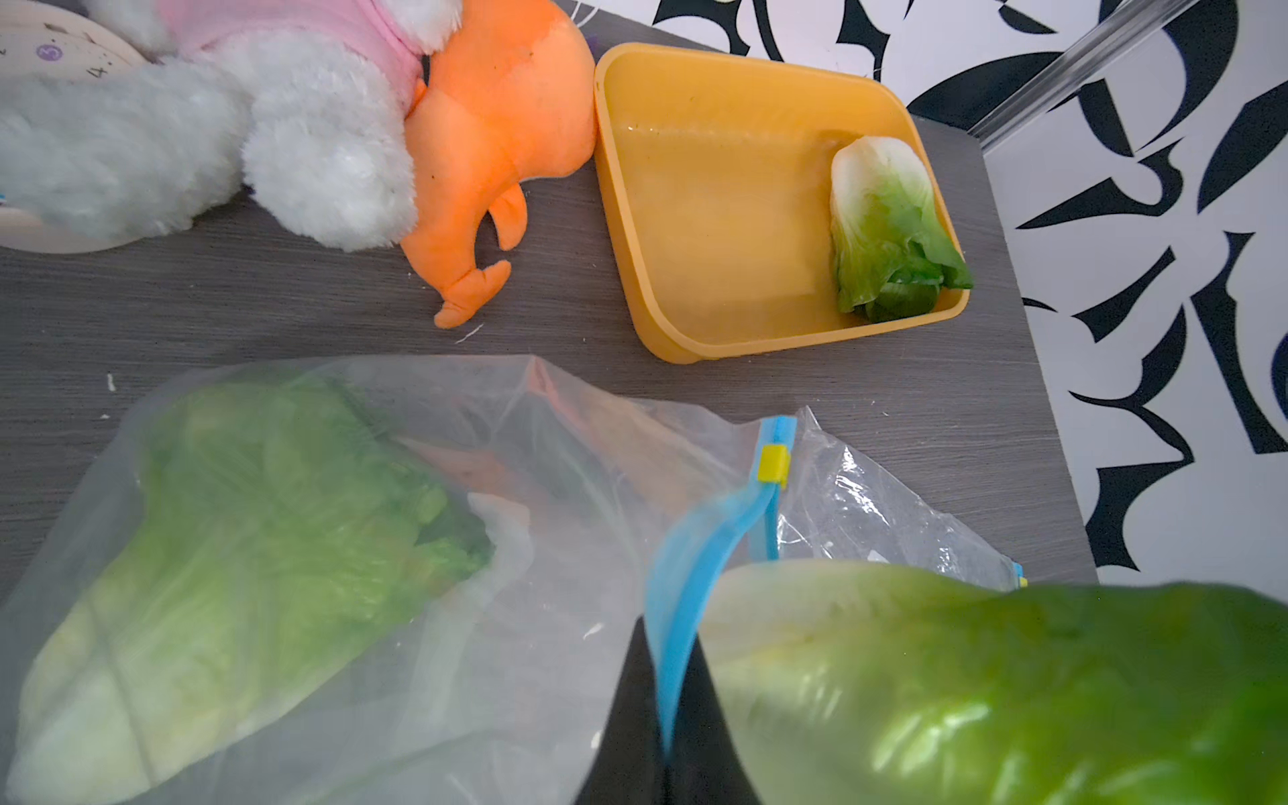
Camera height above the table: 12.9 inches.
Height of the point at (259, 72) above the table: 3.2 inches.
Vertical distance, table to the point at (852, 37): 1.6 inches.
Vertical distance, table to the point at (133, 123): 3.4 inches.
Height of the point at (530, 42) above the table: 3.9 inches.
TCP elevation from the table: 9.0 inches.
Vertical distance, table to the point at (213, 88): 2.9 inches.
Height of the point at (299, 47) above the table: 3.9 inches.
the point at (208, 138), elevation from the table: 2.8 inches.
